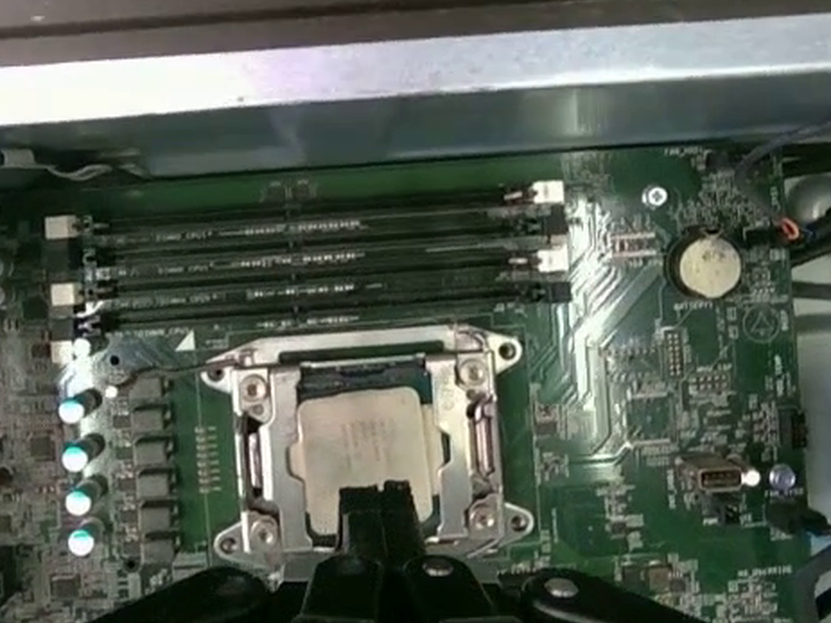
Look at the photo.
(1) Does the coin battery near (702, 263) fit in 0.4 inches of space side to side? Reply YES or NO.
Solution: NO
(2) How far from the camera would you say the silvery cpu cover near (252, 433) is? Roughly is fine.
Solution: 9 inches
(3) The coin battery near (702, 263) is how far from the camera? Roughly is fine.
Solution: 9 inches
